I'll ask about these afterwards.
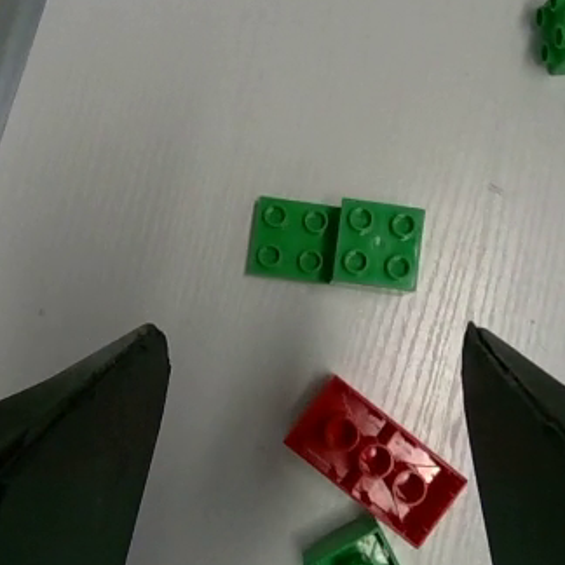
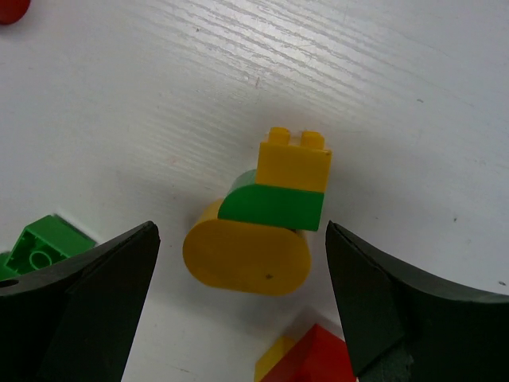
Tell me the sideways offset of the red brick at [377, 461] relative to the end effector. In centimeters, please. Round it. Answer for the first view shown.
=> Roughly 2 cm to the right.
